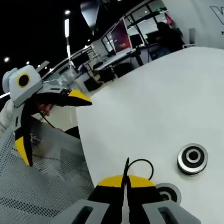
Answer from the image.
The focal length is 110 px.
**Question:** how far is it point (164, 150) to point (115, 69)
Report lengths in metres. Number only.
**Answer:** 3.030

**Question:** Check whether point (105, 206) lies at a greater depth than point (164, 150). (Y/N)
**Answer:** N.

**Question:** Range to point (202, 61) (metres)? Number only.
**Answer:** 0.328

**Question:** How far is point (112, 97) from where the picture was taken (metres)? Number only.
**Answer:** 0.401

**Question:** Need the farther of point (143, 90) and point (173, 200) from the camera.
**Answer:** point (143, 90)

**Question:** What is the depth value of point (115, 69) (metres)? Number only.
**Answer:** 2.891

